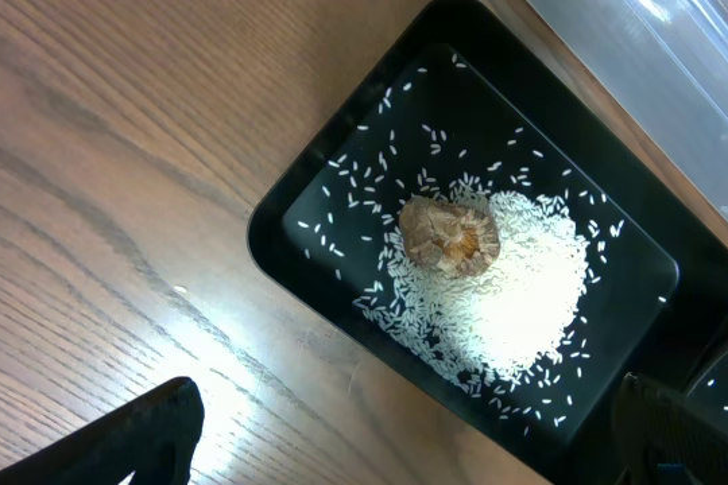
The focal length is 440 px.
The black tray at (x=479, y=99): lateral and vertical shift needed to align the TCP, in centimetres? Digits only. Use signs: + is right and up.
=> [4.6, 3.1]
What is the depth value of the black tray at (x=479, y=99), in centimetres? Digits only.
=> 28.2
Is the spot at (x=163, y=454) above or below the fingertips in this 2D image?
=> below
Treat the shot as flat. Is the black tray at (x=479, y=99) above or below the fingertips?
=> above
